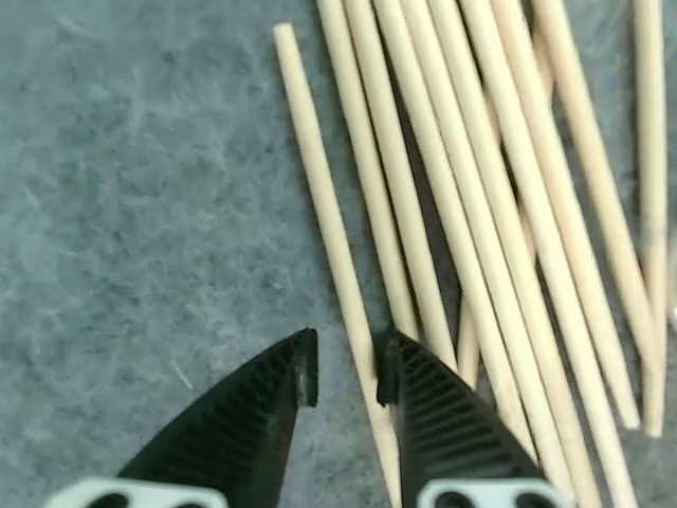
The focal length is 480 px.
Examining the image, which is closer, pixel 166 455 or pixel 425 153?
pixel 166 455

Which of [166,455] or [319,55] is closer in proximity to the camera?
[166,455]

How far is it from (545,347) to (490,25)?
8.0 centimetres

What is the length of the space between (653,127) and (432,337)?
0.074 m

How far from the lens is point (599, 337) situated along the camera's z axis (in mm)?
123

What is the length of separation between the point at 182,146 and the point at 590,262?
0.345 ft

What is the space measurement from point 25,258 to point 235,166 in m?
0.057

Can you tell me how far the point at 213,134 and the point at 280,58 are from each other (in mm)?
24

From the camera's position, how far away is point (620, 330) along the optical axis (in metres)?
0.126

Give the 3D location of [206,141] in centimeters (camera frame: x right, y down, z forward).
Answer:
(-3.5, -2.8, 11.6)

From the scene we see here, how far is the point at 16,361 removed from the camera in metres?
0.122

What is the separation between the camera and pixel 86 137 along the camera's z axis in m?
0.115

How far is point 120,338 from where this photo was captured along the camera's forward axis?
4.80 inches

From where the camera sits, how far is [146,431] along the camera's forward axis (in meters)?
0.125

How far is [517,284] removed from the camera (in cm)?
12.1

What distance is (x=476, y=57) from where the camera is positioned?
115mm

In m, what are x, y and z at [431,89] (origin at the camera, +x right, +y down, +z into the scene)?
(0.019, -0.040, 0.115)

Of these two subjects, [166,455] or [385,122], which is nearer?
[166,455]

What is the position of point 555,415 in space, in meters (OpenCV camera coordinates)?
(0.053, 0.042, 0.125)

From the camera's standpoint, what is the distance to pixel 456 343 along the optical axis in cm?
12.7

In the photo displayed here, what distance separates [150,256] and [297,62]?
0.060 meters
